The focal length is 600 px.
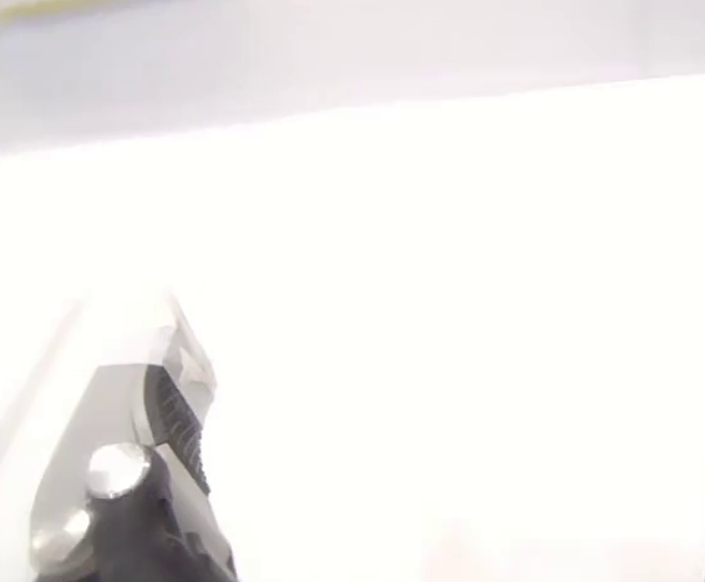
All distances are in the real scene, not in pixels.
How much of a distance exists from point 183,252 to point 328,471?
0.660ft

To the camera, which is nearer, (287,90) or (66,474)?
(66,474)

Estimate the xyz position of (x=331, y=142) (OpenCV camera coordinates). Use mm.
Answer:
(-16, -109, 447)

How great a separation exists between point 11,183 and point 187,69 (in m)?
1.516

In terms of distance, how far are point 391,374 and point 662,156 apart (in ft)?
0.665

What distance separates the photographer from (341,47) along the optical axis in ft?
5.569

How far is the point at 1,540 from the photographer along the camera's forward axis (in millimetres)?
352

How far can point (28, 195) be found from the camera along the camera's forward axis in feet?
1.802

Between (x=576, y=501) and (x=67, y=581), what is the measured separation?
20.8 cm

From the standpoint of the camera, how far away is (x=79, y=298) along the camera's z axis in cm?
44.5

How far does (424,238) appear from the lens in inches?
14.22

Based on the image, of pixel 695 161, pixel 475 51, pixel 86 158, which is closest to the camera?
pixel 695 161

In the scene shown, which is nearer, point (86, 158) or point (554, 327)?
point (554, 327)

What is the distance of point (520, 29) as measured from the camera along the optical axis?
146.0 cm

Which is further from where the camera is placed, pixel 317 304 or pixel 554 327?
pixel 317 304

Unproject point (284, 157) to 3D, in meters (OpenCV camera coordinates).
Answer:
(-0.050, -0.098, 0.455)

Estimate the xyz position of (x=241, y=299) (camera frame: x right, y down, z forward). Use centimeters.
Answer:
(-6.7, 0.4, 38.9)

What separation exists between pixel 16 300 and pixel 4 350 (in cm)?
4.2

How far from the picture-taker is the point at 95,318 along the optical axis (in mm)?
427

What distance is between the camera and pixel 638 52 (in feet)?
4.120

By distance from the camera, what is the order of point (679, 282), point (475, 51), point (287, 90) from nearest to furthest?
point (679, 282)
point (475, 51)
point (287, 90)

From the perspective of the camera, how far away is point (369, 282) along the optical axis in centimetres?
35.7

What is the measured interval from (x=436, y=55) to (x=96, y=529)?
159.6 centimetres
